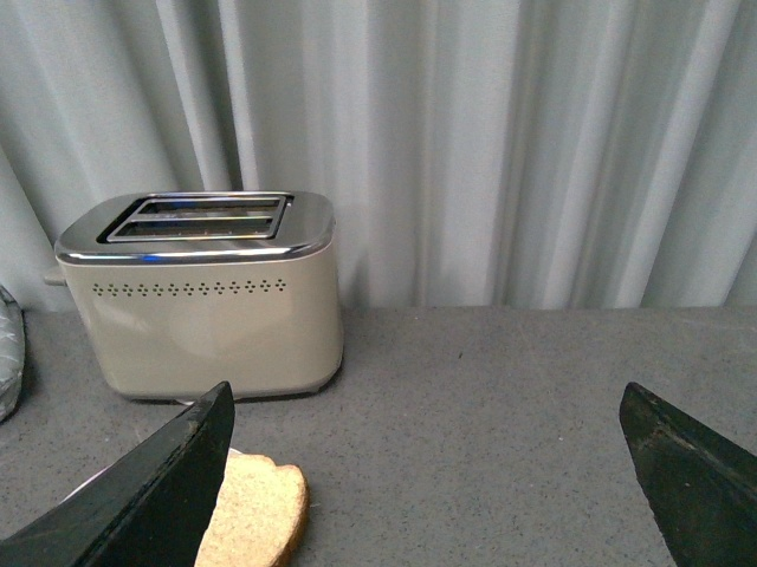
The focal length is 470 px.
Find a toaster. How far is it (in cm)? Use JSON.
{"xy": [200, 295], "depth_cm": 41.5}
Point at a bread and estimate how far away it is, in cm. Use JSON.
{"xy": [254, 514], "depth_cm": 35.0}
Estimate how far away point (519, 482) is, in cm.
40.5
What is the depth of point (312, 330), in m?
0.454
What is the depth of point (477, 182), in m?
0.570
